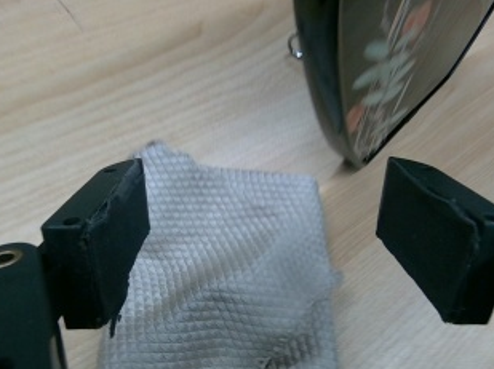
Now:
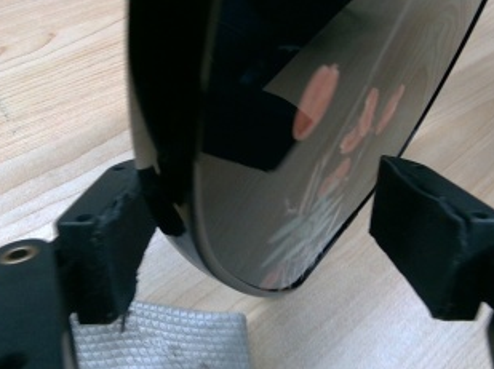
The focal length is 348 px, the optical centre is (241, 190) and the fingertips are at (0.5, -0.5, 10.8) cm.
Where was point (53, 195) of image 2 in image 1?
[128, 89]
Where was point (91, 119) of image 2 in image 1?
[159, 30]
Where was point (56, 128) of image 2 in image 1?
[127, 37]
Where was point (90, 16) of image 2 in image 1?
out of view
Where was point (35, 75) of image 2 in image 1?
out of view
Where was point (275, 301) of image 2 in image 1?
[350, 175]
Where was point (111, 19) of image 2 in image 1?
out of view
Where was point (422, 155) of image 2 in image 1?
[480, 68]
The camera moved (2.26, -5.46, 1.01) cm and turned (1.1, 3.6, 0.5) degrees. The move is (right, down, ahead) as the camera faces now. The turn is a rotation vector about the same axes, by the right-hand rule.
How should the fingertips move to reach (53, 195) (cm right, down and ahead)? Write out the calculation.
Match in image 1: (128, 89)
Lens distortion: small
Without the rotation = (128, 89) rotated by (-1.1, -3.6, -0.5) degrees = (103, 95)
Parallax in y = 95 - 195 = -100 px
Pixels from centre = 95 - 190 = -95 px
Depth = (focal length × move down - pixels from centre × move ahead) / parallax = (348 × (-5.46) - (-95) × 1.01) / (-100) = (-1900.08 - (-95.95)) / (-100) = -1804.13 / (-100) = 18.0 cm
Right of the camera = (x - centre x) × depth / focal length = (53 - 241) × 18.0 / 348 = -9.7 cm
Down from the camera = (y - centre y) × depth / focal length = (195 - 190) × 18.0 / 348 = 0.3 cm
From the fingertips = (right, down, depth) - fingertips = (-9.7, 0.3, 18.0) - (0.5, -0.5, 10.8) = (-10.2, 0.8, 7.2) cm
Would the fingertips close on that exact spot? no
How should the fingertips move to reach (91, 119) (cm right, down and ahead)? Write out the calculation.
Match in image 1: (159, 30)
Lens distortion: small
Without the rotation = (159, 30) rotated by (-1.1, -3.6, -0.5) degrees = (135, 36)
Parallax in y = 36 - 119 = -83 px
Pixels from centre = 36 - 190 = -154 px
Depth = (focal length × move down - pixels from centre × move ahead) / parallax = (348 × (-5.46) - (-154) × 1.01) / (-83) = (-1900.08 - (-155.54)) / (-83) = -1744.54 / (-83) = 21.0 cm
Right of the camera = (x - centre x) × depth / focal length = (91 - 241) × 21.0 / 348 = -9.1 cm
Down from the camera = (y - centre y) × depth / focal length = (119 - 190) × 21.0 / 348 = -4.3 cm
From the fingertips = (right, down, depth) - fingertips = (-9.1, -4.3, 21.0) - (0.5, -0.5, 10.8) = (-9.6, -3.8, 10.2) cm
Would the fingertips close on that exact spot? no
